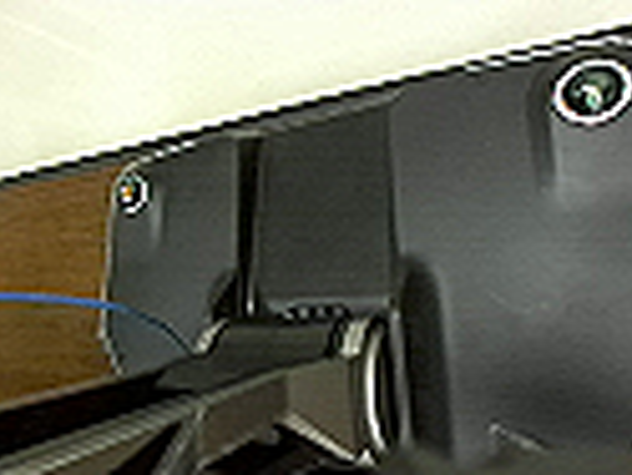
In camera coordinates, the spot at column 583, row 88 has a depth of 40.4 centimetres.
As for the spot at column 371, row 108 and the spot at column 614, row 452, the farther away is the spot at column 371, row 108.
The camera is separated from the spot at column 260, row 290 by 54.3 centimetres.
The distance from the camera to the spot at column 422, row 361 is 41.4 centimetres.
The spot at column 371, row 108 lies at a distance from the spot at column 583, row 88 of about 21.3 centimetres.
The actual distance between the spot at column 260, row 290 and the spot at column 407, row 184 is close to 21.2 centimetres.
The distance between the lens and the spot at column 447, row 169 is 44.5 centimetres.
